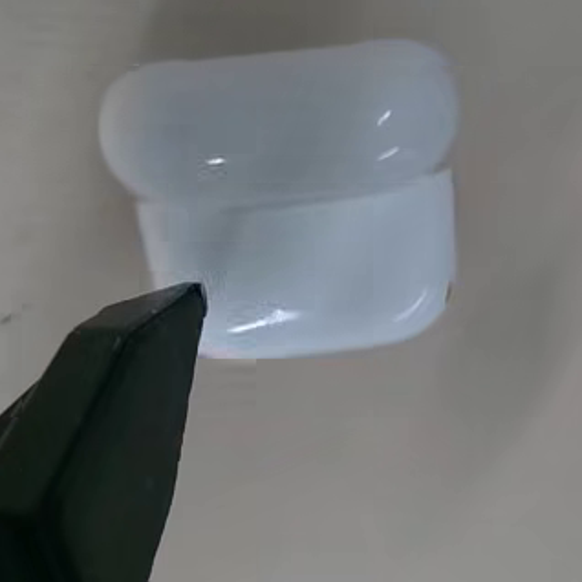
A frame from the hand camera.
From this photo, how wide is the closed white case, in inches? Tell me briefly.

My estimate is 1.8 inches.

